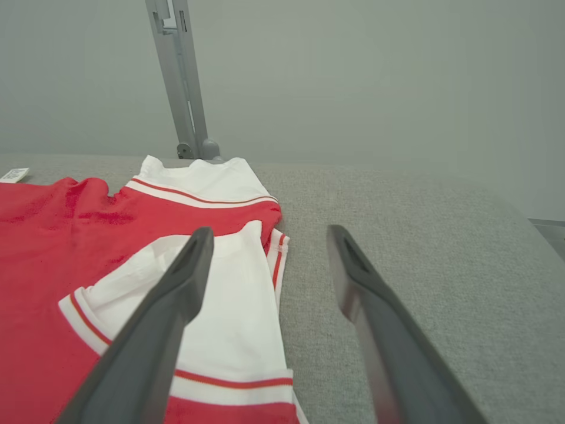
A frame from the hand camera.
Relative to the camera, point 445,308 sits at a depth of 8.8 in.
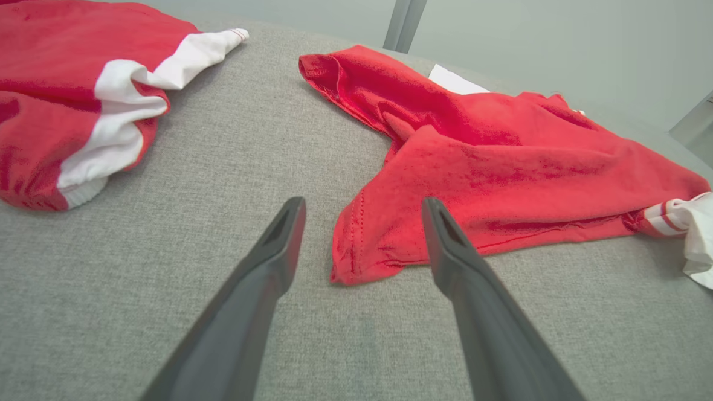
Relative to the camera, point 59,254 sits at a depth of 5.2 in.
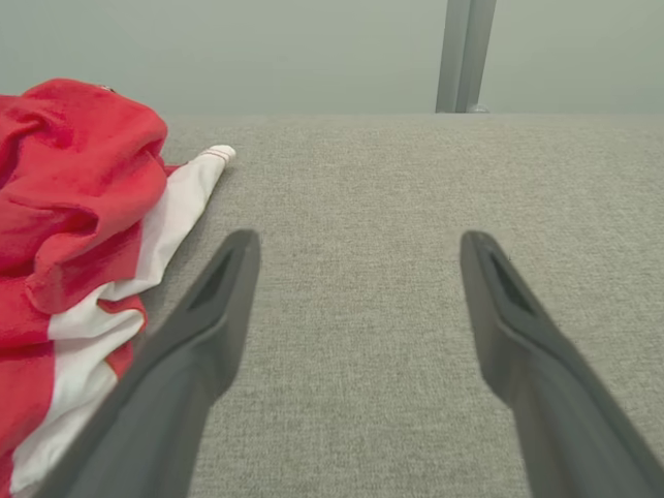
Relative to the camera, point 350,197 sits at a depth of 12.2 in.
